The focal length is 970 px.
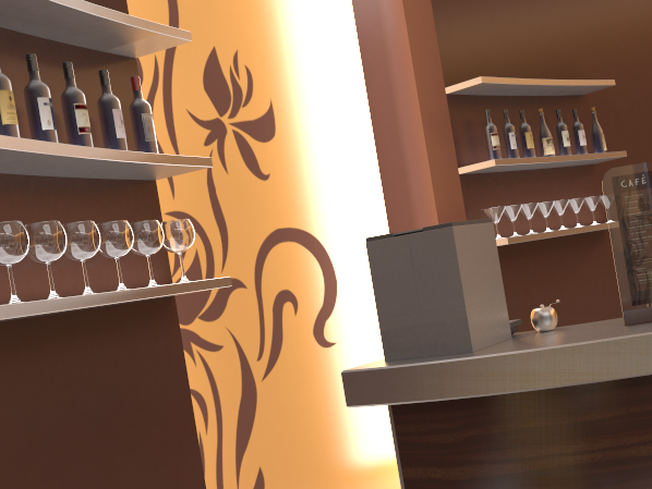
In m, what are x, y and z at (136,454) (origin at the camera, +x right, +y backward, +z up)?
(-0.62, -3.20, -0.69)

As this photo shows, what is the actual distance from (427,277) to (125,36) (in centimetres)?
141

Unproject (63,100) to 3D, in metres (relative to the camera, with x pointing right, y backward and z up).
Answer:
(-0.79, -2.99, 0.43)

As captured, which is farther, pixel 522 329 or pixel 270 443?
pixel 522 329

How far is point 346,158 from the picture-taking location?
5.77m

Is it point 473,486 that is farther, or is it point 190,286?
point 190,286

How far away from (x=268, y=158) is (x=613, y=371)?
3.23 meters

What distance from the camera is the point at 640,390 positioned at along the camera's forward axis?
89.8 inches

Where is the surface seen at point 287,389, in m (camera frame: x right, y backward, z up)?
(-0.20, -5.06, -0.76)

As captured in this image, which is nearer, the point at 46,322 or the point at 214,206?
the point at 46,322

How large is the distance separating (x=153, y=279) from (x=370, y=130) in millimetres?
3012

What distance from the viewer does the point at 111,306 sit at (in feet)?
10.5

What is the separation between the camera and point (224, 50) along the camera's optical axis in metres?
5.08

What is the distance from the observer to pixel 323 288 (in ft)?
17.8

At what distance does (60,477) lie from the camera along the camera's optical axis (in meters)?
2.86

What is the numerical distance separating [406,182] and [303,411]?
192 centimetres

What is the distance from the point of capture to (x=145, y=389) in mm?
3296

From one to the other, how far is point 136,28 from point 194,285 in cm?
85

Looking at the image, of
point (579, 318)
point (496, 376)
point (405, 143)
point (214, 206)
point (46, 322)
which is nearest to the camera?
point (496, 376)

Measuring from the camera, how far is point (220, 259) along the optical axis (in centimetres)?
483

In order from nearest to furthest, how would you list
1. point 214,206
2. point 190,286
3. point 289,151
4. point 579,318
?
point 190,286 < point 214,206 < point 289,151 < point 579,318

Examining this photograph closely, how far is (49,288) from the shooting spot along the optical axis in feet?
9.70

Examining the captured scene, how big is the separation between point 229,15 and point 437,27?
1128 mm
